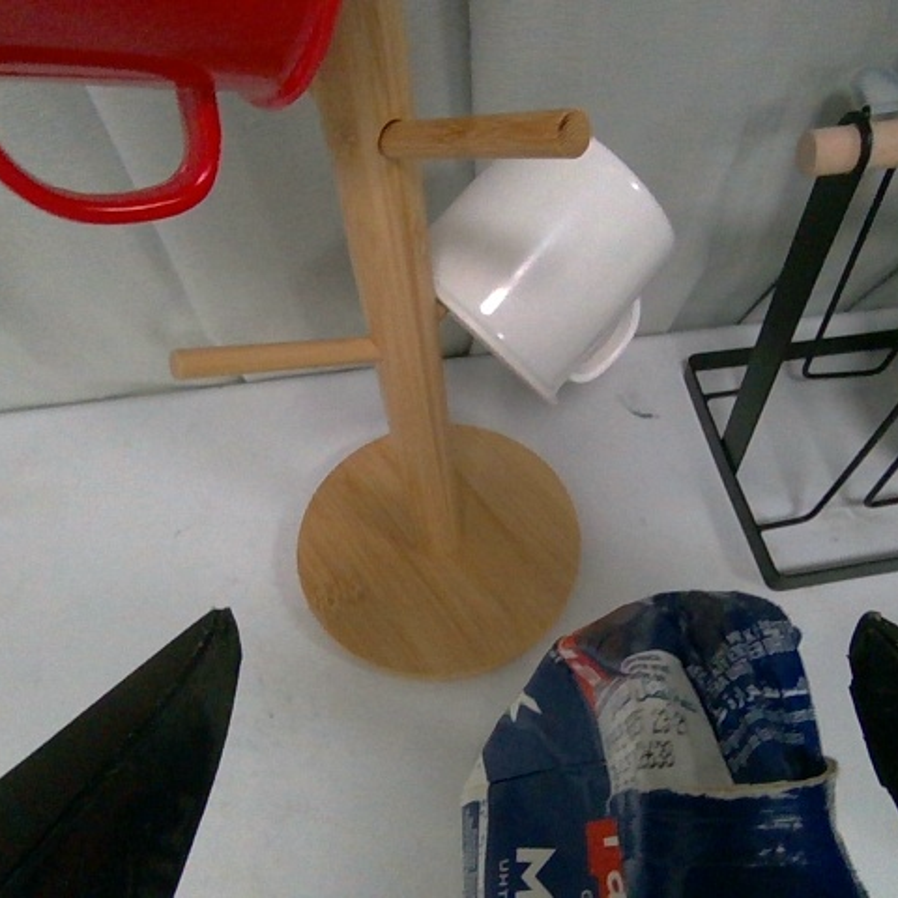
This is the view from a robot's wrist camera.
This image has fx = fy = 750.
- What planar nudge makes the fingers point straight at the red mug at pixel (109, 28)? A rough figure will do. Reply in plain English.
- Jog 62 mm left and 70 mm up.
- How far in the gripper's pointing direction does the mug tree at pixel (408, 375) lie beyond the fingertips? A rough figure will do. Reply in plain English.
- 135 mm in the pointing direction.
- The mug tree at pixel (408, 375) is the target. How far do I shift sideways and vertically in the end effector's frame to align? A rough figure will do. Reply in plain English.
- It's 25 mm left and 23 mm down.
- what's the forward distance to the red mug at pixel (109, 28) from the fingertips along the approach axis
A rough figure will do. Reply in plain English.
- Still 52 mm.
